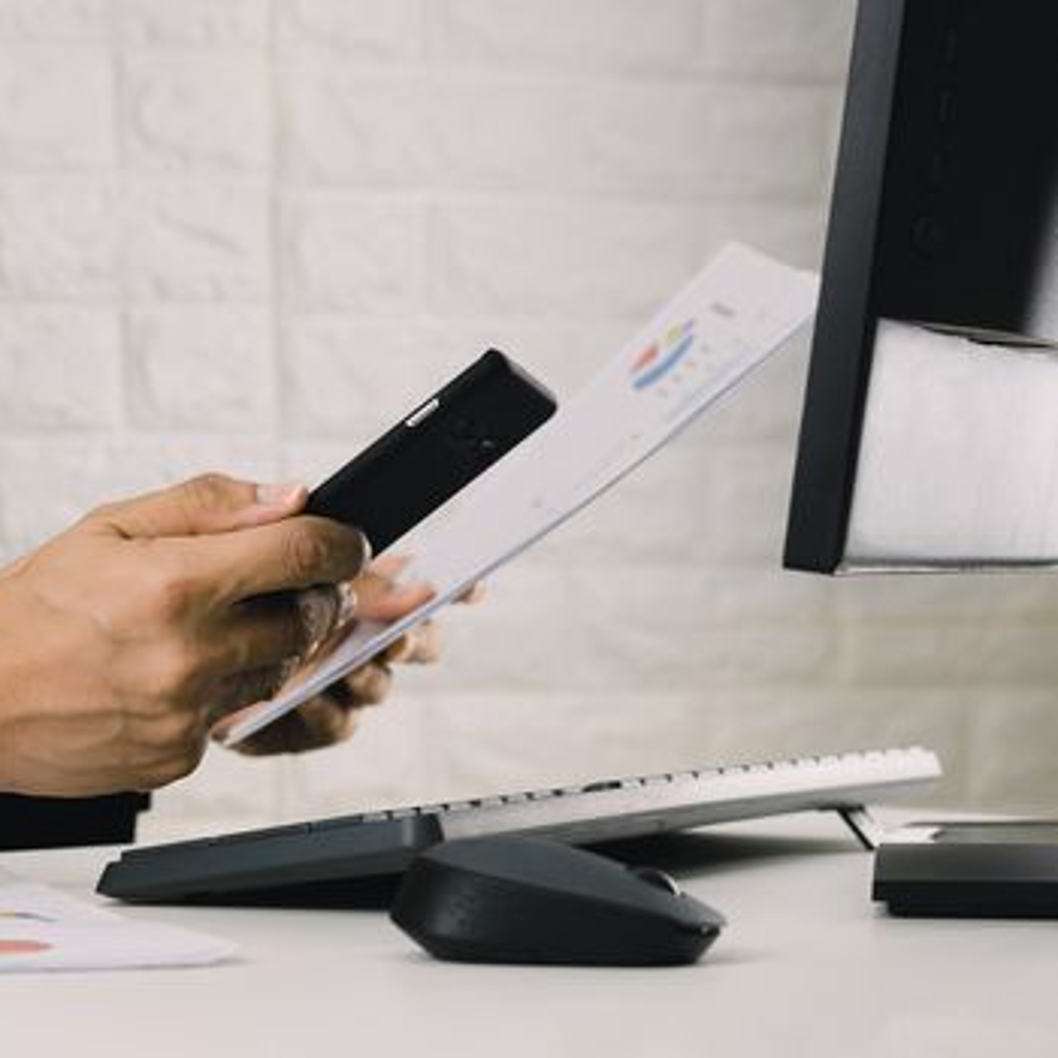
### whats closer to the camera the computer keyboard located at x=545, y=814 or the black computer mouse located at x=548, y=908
black computer mouse

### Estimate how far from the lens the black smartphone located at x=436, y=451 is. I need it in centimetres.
114.4

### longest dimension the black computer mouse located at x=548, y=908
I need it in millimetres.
98

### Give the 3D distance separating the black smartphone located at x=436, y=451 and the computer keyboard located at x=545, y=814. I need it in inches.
5.3

